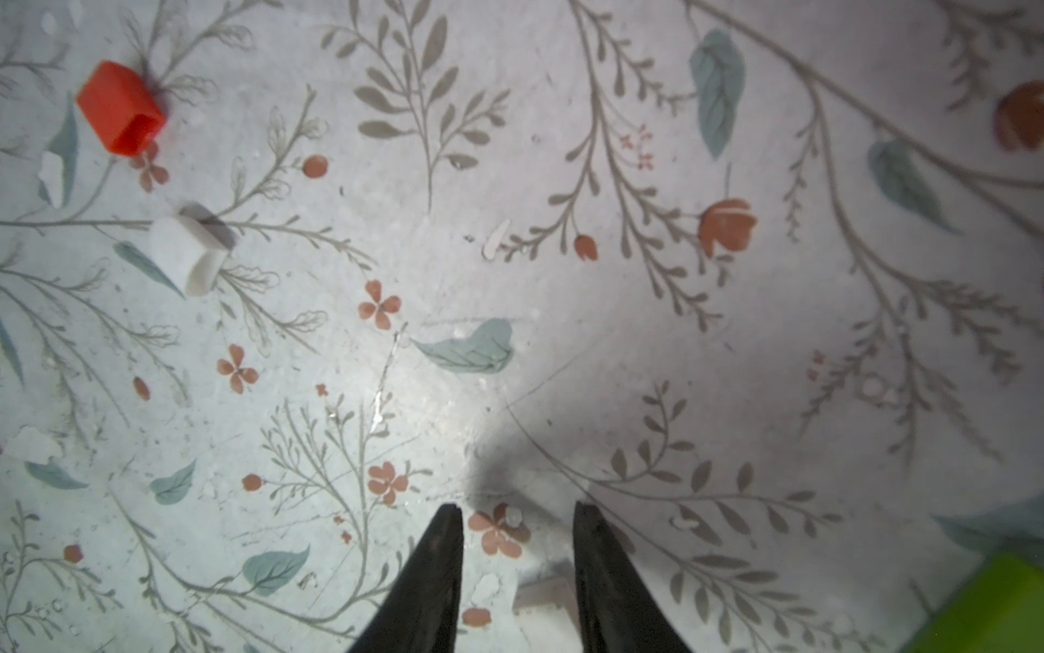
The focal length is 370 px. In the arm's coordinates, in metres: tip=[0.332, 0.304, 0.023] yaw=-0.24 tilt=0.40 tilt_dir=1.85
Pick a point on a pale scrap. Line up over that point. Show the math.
Pale scrap: pixel (542, 597)
Going straight down, the gripper lands at: (524, 512)
Error right in the image ≈ 0.005 m
Error up in the image ≈ -0.025 m
Image right, in the arm's axes = (cos(yaw), sin(yaw)) = (cos(-0.24), sin(-0.24)) = (0.971, -0.238)
Image up, in the arm's axes = (-sin(yaw), cos(yaw)) = (0.238, 0.971)
Move = error right · image right + error up · image up = 0.005 · (0.971, -0.238) + (-0.025) · (0.238, 0.971) = (-0.001, -0.025) m
Target = tip + move = (0.332, 0.304) + (-0.001, -0.025) = (0.331, 0.279) m
Length of the move = √((-0.001)² + (-0.025)²) = 0.025 m
Lined up before moving (within 0.02 m)? 0.025 ≥ 0.02, so no
